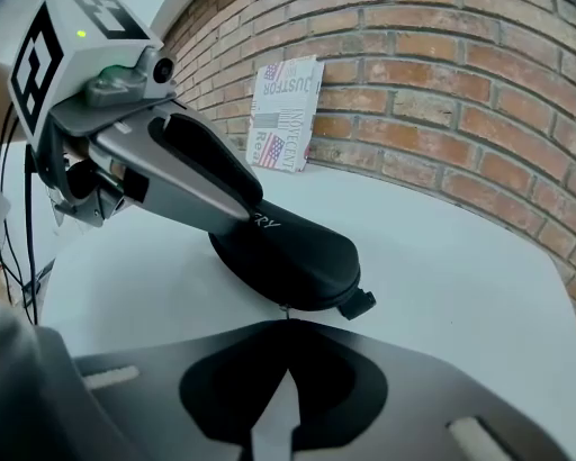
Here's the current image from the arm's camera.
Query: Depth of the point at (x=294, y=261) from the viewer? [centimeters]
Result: 9.6 centimeters.
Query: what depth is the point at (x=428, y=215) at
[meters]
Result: 0.226 meters.
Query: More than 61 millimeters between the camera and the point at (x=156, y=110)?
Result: Yes.
